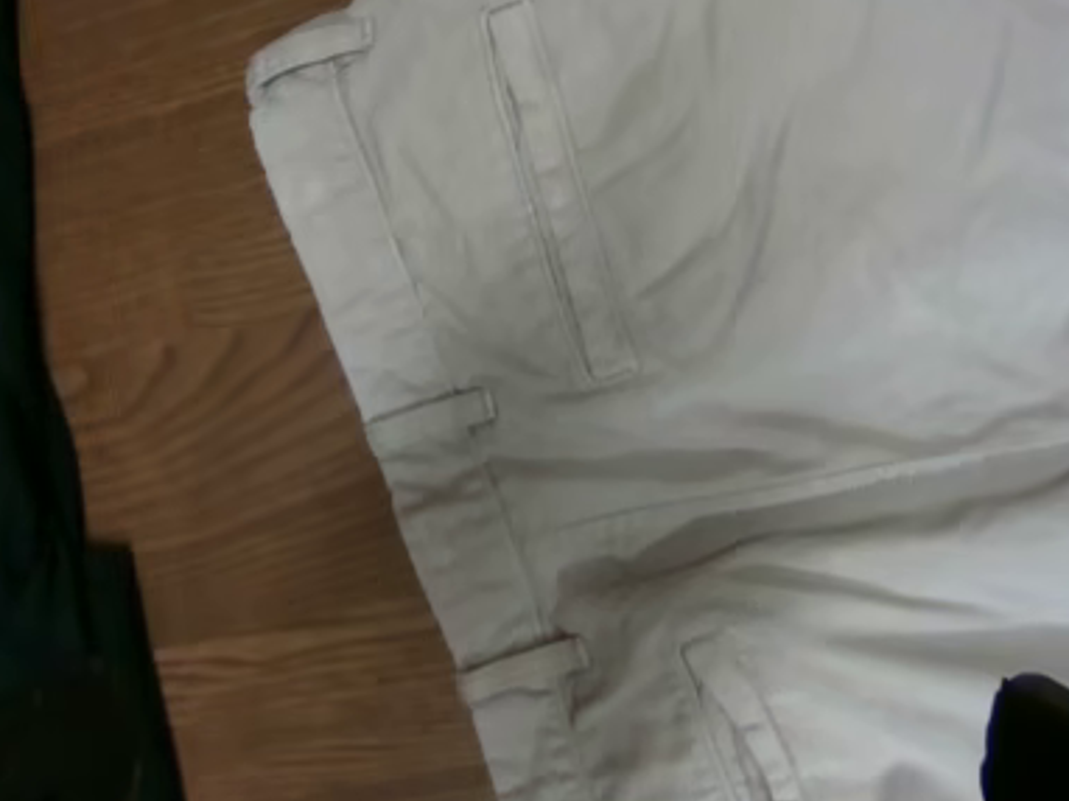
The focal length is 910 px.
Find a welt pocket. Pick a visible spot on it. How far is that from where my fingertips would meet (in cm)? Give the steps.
Where the fingertips would meet: at (551, 708), depth ≈ 9.5 cm
Welt pocket: at (530, 102), depth ≈ 34.5 cm
Forward = object depth − fingertip depth = 34.5 − 9.5 = 25.0 cm
Right of the fingertips ≈ -1.1 cm
Down from the fingertips ≈ -14.2 cm
Total distance = √(forward² + right² + down²) = √(25.0² + (-1.1)² + (-14.2)²) = 28.8 cm
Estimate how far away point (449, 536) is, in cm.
36.2
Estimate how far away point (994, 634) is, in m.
0.34
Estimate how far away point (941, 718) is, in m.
0.35
